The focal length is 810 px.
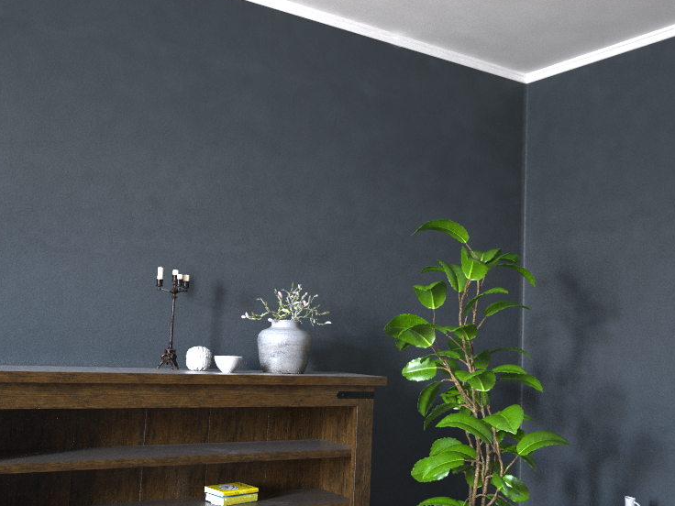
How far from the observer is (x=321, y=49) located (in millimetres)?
4170

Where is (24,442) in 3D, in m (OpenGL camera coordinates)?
(-1.23, -0.74, -3.23)

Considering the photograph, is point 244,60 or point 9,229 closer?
point 9,229

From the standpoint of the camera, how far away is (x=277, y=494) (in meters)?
3.74

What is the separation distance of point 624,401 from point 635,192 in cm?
109

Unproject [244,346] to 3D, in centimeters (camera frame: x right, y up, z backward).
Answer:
(-44, -44, -383)

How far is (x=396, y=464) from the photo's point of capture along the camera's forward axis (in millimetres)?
4258

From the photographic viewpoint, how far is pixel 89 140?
349cm

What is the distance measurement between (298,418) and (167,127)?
1.49 m

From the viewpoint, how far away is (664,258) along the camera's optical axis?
13.3ft

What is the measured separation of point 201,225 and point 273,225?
14.8 inches

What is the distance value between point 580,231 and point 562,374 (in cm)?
81

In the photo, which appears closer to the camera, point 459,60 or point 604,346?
point 604,346

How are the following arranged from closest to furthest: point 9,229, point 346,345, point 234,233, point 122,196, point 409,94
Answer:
1. point 9,229
2. point 122,196
3. point 234,233
4. point 346,345
5. point 409,94

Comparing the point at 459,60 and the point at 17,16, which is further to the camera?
the point at 459,60

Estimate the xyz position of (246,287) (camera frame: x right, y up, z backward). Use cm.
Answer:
(-43, -16, -385)

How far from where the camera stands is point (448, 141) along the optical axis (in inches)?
181

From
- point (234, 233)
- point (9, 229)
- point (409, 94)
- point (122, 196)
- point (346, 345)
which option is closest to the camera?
point (9, 229)

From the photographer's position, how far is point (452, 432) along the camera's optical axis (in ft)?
14.7

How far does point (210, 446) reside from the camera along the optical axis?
3.53 metres

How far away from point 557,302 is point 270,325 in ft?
5.66

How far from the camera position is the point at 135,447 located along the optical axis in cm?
340

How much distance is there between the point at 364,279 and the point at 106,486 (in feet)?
5.25
